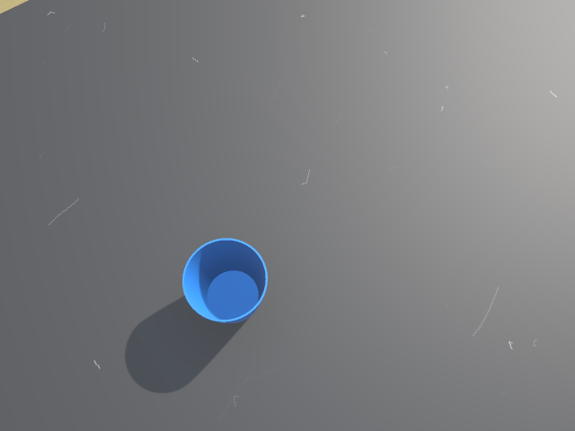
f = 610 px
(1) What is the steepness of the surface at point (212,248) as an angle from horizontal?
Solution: 83 degrees.
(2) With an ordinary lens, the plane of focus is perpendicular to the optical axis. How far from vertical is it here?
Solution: 71 degrees.
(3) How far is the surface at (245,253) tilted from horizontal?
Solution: 83 degrees.
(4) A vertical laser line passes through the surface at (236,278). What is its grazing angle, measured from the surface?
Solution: 90 degrees.
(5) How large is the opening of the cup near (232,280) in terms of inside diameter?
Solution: 48 millimetres.
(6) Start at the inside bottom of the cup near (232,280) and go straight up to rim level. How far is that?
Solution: 49 millimetres.
